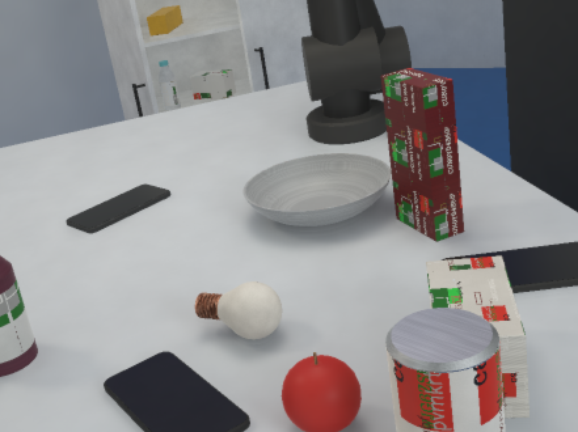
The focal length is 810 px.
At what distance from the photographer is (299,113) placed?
4.723 ft

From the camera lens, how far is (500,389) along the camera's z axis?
1.784 ft

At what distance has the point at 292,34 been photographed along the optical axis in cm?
243.4

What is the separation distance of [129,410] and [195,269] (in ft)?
0.878

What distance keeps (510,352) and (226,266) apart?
0.403 metres

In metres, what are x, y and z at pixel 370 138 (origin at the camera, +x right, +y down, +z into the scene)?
(0.125, -0.121, 1.249)

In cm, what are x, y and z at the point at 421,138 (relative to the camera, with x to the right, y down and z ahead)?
(14.1, -8.4, 86.8)

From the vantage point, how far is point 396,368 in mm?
538

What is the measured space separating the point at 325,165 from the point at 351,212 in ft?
0.519

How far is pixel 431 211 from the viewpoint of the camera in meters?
0.896

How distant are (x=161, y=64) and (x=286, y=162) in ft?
5.222

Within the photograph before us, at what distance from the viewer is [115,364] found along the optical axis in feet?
2.532

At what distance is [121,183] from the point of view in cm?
124.0

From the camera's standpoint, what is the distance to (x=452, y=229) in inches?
35.91

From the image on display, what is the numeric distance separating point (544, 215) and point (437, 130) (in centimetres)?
17.4

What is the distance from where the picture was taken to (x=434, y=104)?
0.849m

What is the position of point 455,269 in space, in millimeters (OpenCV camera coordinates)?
(141, 45, 697)
